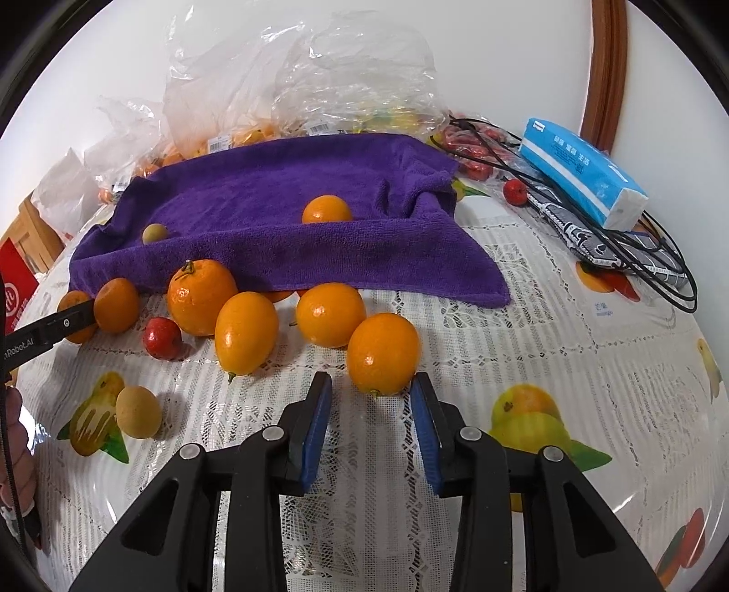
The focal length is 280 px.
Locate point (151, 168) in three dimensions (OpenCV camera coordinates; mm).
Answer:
(-358, -232, 311)

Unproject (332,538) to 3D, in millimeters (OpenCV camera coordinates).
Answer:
(-14, 86, 79)

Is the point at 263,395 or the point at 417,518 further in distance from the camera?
the point at 263,395

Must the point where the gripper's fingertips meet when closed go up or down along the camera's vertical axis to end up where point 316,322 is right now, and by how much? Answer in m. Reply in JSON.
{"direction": "up", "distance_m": 0.031}

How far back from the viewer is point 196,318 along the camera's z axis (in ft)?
0.415

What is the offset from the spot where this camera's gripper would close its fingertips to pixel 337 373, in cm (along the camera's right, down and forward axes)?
(-1.6, -0.6, 0.3)

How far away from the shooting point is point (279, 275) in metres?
0.161

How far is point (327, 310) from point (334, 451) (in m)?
0.062

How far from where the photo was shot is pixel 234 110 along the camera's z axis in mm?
280

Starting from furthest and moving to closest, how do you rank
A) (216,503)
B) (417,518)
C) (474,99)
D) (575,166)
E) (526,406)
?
(474,99) > (575,166) > (526,406) > (417,518) > (216,503)

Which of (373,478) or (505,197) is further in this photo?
(505,197)

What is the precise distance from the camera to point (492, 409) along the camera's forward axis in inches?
4.60

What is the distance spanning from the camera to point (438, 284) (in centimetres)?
15.9

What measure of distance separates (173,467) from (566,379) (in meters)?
0.176

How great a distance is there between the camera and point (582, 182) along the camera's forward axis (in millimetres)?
204

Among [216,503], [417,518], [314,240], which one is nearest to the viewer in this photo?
[216,503]

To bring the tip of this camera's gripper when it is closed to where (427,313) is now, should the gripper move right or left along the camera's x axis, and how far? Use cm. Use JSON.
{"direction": "right", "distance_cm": 3.1}

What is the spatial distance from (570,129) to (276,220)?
0.576 metres

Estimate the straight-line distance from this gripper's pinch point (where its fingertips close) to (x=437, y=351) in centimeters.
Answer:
3.8

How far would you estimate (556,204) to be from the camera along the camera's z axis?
0.724 feet

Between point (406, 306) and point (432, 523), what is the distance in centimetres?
11.3

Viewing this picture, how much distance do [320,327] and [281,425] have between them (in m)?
0.051

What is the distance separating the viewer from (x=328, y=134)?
0.277m

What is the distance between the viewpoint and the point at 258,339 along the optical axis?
0.391 ft

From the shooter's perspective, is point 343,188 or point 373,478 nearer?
point 373,478

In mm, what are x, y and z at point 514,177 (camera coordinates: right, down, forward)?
(155, -142, 247)

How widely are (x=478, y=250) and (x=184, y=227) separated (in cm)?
25.5
